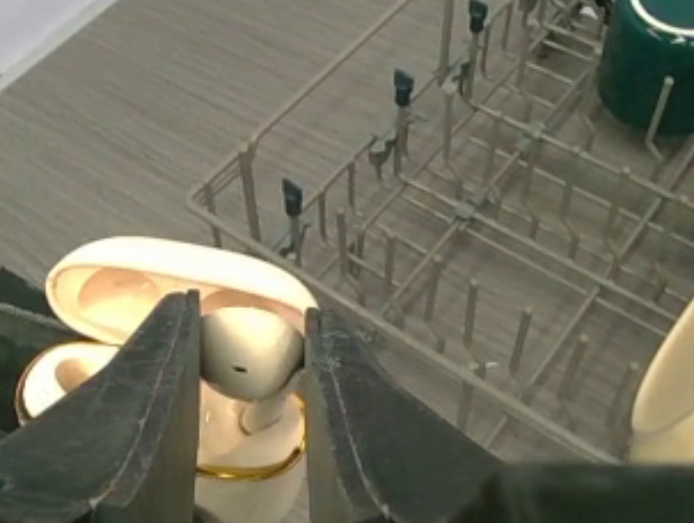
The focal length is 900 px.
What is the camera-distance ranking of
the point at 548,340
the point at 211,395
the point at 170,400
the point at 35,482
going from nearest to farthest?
the point at 35,482
the point at 170,400
the point at 211,395
the point at 548,340

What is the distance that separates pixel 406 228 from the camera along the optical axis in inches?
23.14

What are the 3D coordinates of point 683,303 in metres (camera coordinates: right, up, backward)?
(0.195, -0.024, -0.542)

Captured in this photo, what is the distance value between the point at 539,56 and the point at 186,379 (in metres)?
0.600

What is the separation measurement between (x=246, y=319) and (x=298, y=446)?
0.028 metres

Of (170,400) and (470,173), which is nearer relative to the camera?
(170,400)

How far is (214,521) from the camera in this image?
160mm

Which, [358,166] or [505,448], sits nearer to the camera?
[505,448]

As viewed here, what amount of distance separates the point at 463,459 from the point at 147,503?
0.030 metres

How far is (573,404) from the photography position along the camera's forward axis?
1.690 feet

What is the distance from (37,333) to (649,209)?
47.0 cm

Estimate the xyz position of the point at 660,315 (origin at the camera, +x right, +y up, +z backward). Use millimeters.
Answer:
(180, -31, -537)

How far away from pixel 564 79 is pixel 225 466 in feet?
1.770

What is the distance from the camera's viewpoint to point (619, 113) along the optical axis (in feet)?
1.971

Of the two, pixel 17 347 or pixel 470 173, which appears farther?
pixel 470 173

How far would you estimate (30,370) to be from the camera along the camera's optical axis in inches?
6.44

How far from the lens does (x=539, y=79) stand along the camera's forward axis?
2.153 feet

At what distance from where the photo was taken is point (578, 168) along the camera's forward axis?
1.977ft

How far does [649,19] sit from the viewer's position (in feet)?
1.756

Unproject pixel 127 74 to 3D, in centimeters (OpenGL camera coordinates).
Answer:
(-17.3, 14.6, -68.7)

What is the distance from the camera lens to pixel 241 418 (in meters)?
0.156

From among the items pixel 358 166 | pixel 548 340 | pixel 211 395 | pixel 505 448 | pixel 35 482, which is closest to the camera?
pixel 35 482

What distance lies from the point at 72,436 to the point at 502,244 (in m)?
0.504
